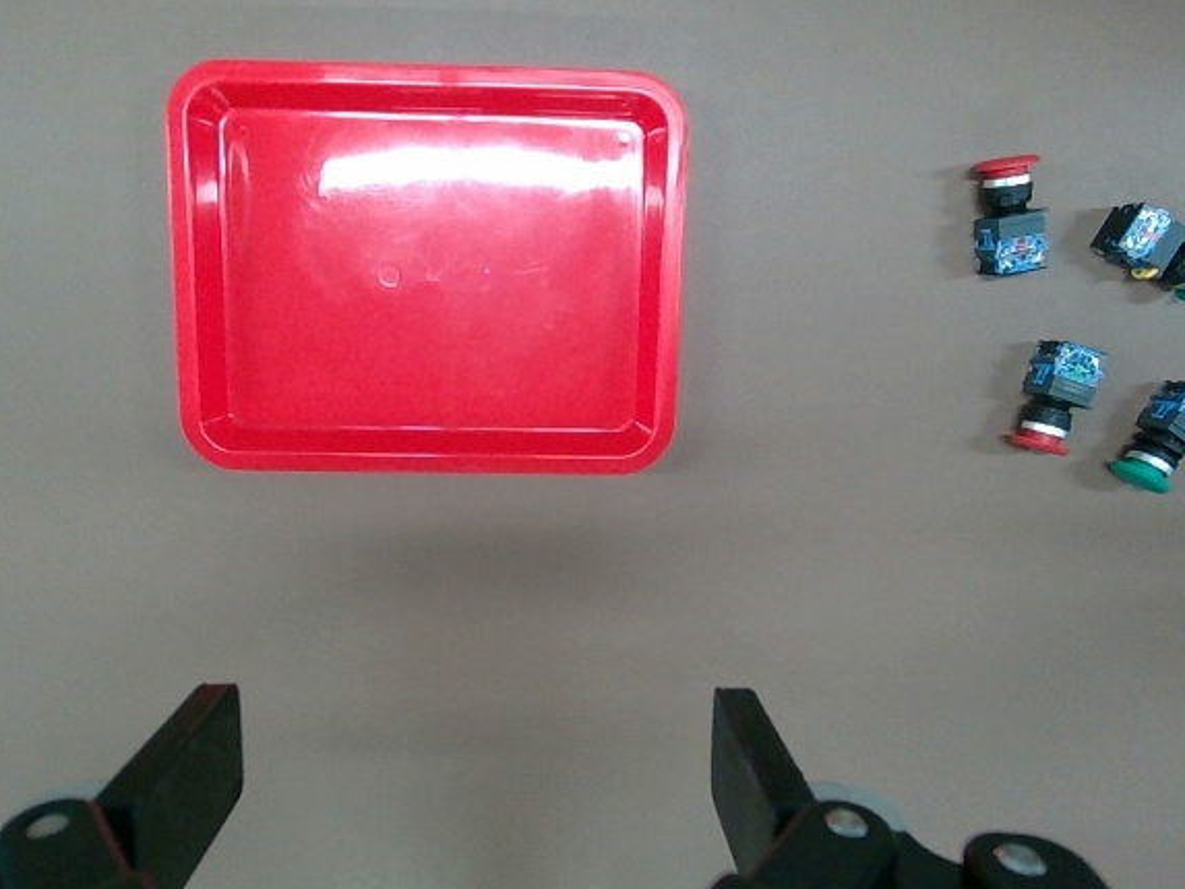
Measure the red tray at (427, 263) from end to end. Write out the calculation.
Physical size ≈ 32.9 cm
Opposite edges: (174, 264), (681, 272)
Size in pixels = √((681 − 174)² + (272 − 264)²) = 507 px
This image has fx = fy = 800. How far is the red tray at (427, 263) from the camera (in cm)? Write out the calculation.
Depth = focal length × physical size / size in pixels = 800 × 32.9 / 507 = 51.9 cm
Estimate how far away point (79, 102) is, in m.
0.523
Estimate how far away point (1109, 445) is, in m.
0.592
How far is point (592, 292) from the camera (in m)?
0.556
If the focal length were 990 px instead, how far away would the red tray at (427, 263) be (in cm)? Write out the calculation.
Depth = focal length × physical size / size in pixels = 990 × 32.9 / 507 = 64.2 cm
